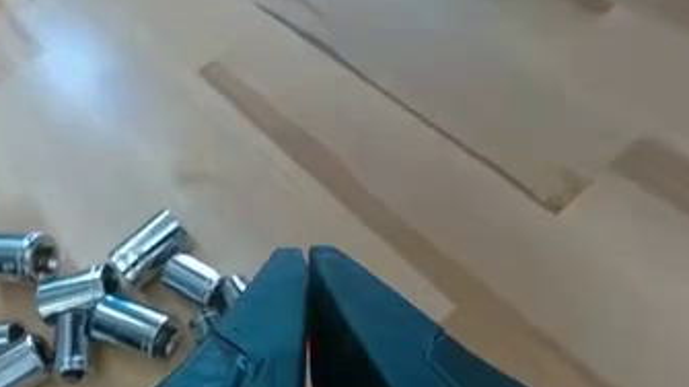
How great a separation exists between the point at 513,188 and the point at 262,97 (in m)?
0.108

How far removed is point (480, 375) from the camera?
0.069 metres

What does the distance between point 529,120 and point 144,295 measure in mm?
151

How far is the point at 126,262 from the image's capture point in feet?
0.750

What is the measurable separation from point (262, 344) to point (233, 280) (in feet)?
0.514

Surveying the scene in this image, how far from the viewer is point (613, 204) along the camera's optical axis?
0.735 ft

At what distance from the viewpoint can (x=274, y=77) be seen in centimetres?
28.3

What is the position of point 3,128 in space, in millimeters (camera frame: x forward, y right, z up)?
(296, -160, 30)

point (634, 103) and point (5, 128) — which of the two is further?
point (5, 128)

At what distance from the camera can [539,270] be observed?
216mm

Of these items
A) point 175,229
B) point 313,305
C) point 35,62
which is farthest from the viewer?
point 35,62

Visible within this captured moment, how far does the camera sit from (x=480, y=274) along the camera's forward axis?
219 millimetres

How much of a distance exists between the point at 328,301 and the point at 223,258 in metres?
0.157

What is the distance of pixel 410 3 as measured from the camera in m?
0.292

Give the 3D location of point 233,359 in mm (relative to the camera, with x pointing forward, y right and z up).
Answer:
(69, -12, -17)

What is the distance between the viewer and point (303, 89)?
276mm

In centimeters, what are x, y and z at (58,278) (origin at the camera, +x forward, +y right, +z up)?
(22.9, -10.2, -3.0)

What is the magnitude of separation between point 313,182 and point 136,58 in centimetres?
11.9

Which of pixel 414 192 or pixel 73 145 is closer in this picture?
pixel 414 192

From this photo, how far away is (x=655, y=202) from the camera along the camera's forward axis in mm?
222

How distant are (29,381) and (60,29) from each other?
0.192 metres

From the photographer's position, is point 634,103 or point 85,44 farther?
point 85,44

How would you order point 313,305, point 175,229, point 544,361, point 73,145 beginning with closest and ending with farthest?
1. point 313,305
2. point 544,361
3. point 175,229
4. point 73,145
